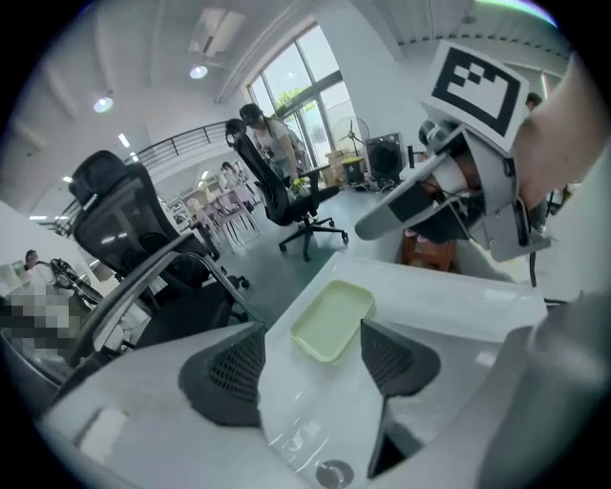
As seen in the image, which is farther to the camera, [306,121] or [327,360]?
[306,121]

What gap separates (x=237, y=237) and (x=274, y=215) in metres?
1.597

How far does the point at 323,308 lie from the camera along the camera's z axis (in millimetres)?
210

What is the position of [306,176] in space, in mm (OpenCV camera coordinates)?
(-16, -458, 858)

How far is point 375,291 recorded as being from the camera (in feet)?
0.682

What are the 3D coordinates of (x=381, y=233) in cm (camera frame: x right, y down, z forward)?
(6.9, -1.4, 12.9)

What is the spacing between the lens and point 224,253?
1.874 meters

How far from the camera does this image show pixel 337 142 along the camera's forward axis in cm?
299.1

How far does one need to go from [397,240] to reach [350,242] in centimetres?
37.6

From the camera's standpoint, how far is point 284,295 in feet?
2.951

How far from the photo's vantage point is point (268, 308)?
836 millimetres

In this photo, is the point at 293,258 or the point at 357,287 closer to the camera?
the point at 357,287

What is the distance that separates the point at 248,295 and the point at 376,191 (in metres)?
2.211

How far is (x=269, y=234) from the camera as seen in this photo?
190.0cm

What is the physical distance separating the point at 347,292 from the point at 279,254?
120.5 cm

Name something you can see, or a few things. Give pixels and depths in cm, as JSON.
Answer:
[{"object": "dish", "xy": [332, 321], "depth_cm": 18.9}]

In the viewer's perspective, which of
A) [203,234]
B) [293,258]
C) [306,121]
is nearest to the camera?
[203,234]

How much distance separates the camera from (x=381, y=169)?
2111 mm
